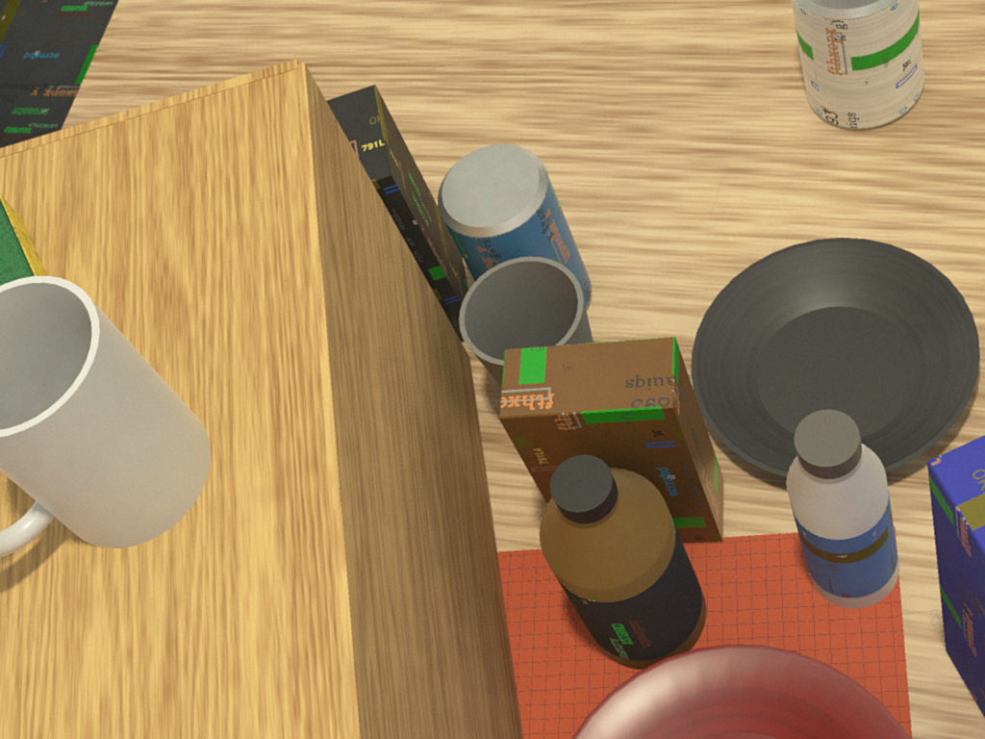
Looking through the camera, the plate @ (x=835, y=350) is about 92.7 cm away.
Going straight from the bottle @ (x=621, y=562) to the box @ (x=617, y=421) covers 6.9 cm.
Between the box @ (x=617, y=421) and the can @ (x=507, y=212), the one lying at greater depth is the can.
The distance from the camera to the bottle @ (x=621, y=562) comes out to 76.1 cm.
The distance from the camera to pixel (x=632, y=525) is 75.8 cm.
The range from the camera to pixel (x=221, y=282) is 70.9 cm.
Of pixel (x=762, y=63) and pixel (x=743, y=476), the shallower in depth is pixel (x=743, y=476).
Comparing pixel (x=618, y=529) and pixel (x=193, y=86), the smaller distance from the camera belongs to pixel (x=618, y=529).
